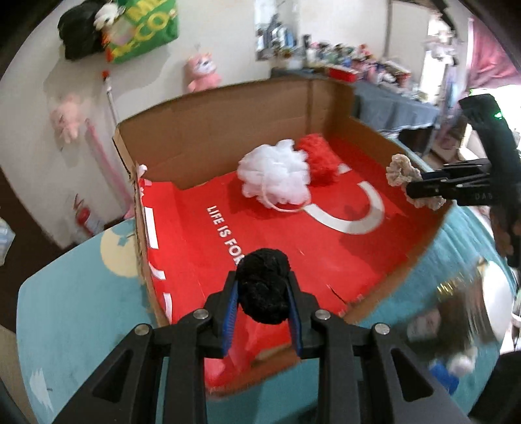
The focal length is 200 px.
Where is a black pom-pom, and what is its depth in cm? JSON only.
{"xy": [263, 295], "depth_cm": 10.1}
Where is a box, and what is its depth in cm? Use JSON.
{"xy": [227, 130], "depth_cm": 25.0}
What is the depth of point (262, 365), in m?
0.132
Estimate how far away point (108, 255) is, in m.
0.218
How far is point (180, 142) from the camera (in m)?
0.227
